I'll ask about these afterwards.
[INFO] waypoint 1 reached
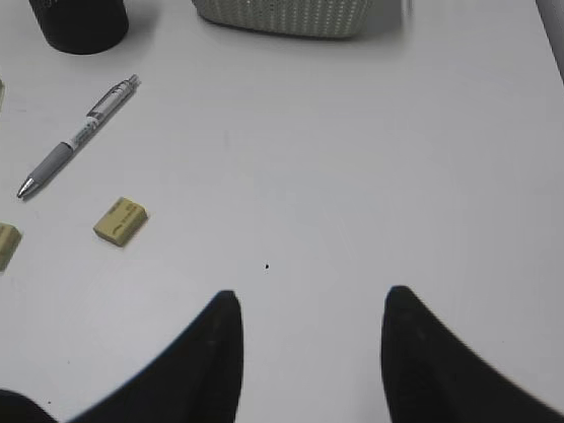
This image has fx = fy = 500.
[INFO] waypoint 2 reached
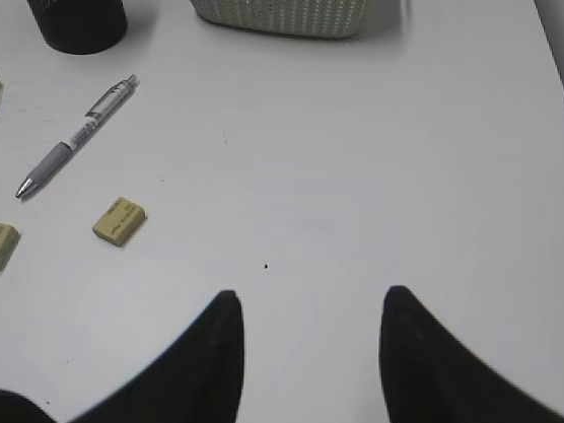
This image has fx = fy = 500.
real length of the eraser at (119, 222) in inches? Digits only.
1.3

